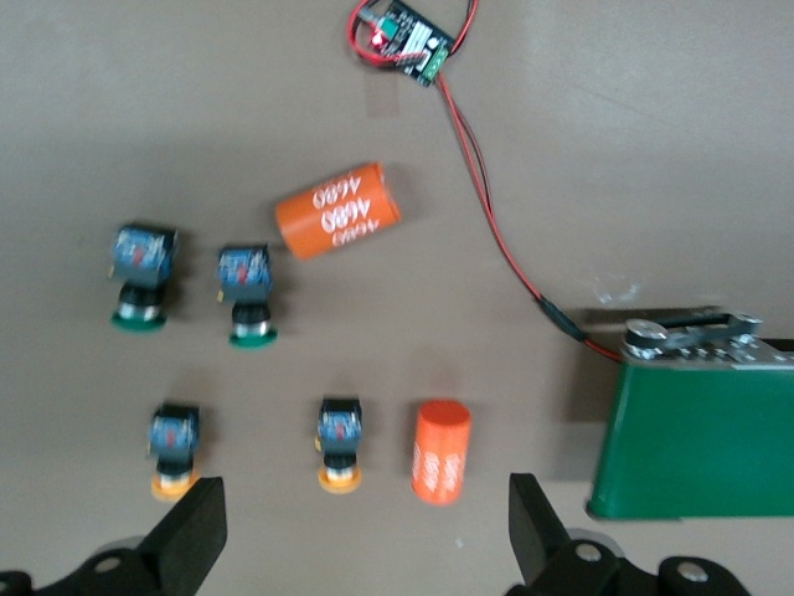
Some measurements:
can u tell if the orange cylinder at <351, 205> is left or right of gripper left
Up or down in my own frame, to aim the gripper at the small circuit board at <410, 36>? up
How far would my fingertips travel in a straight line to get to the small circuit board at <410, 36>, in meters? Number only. 0.283
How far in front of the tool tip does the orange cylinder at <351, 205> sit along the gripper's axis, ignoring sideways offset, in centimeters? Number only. 17.4
